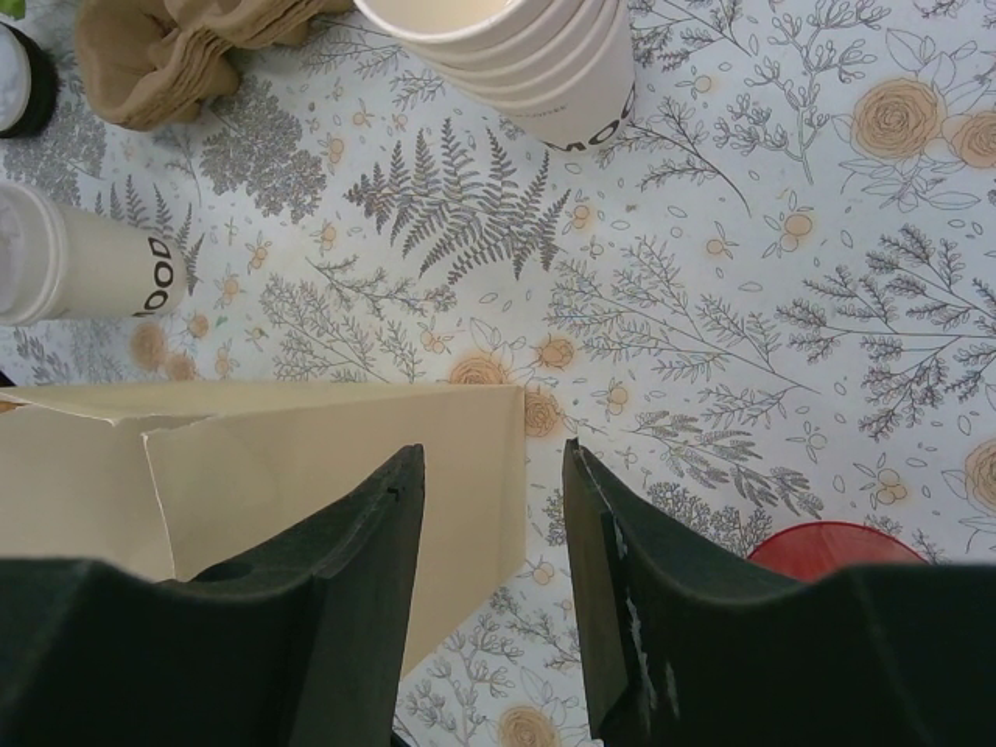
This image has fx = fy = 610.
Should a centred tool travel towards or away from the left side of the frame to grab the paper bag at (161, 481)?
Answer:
towards
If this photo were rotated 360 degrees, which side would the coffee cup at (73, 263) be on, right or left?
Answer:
left
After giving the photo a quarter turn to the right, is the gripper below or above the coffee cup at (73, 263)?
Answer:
below
